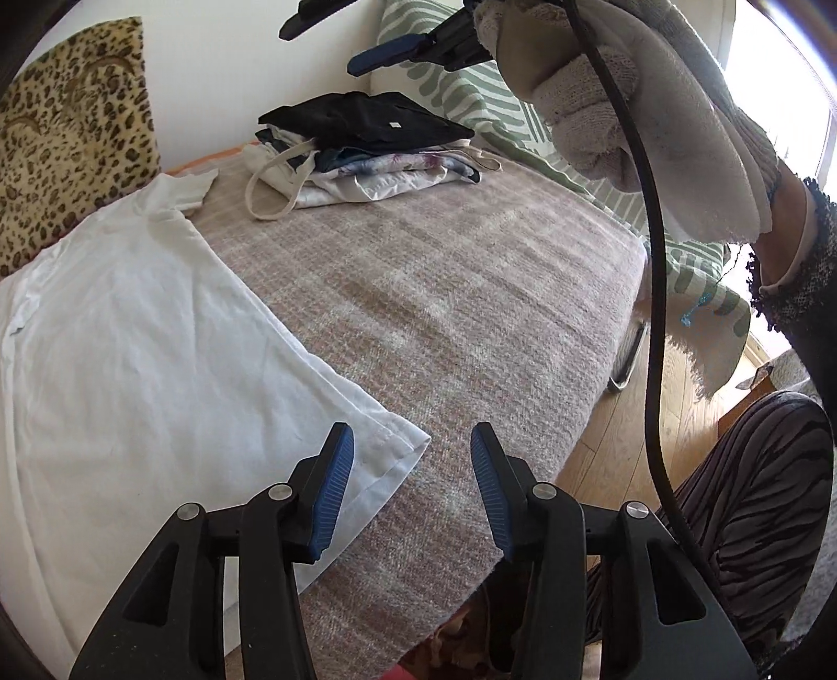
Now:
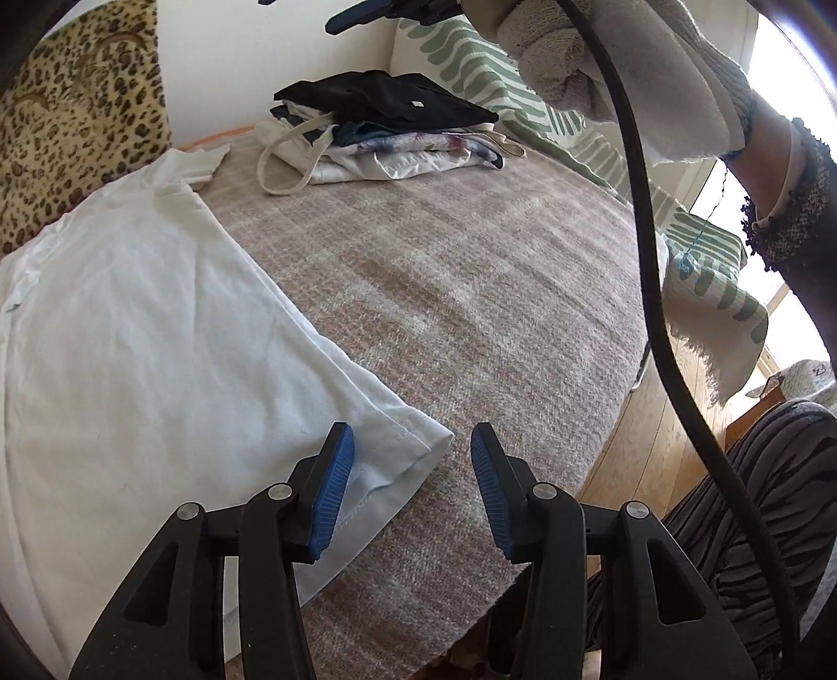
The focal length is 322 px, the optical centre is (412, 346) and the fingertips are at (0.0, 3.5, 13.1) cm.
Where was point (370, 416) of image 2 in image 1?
[358, 421]
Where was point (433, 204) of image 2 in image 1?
[411, 224]
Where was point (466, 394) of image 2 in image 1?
[441, 400]
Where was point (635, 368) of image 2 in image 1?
[607, 369]
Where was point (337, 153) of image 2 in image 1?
[319, 178]
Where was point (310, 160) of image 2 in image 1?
[294, 185]
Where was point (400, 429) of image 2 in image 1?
[386, 431]
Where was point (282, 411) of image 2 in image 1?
[278, 421]
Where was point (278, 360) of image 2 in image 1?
[273, 376]
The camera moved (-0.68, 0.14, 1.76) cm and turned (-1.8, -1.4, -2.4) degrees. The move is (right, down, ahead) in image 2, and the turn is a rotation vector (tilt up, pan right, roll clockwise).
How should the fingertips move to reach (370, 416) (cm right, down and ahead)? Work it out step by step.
Match in image 1: (358, 421)
Lens distortion: small
Without the rotation = (358, 421) rotated by (1.8, 1.4, 2.4) degrees = (364, 408)
Shift in y = 408 - 416 = -8 px, too small to triangulate
Depth ~ 12.5 cm
Right of the camera = (x - centre x) * depth / focal length = (370 - 412) * 12.5 / 322 = -1.6 cm
Down from the camera = (y - centre y) * depth / focal length = (416 - 346) * 12.5 / 322 = 2.7 cm
Offset = (right, down, depth) - fingertips = (-1.6, 2.7, 12.5) - (0.0, 3.5, 13.1) = (-1.6, -0.8, -0.6) cm
Would closing now pinch that exact spot? yes
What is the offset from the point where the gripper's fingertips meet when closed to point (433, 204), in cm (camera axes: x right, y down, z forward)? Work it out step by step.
Match in image 1: (411, 224)
Lens distortion: small
Without the rotation = (411, 224) rotated by (1.8, 1.4, 2.4) degrees = (424, 212)
Shift in x = 424 - 433 = -9 px, too small to triangulate
Depth ~ 24.8 cm
Right of the camera ~ 1.7 cm
Down from the camera ~ -11.7 cm
Offset = (right, down, depth) - fingertips = (1.7, -11.7, 24.8) - (0.0, 3.5, 13.1) = (1.7, -15.2, 11.7) cm
Would closing now pinch that exact spot? no
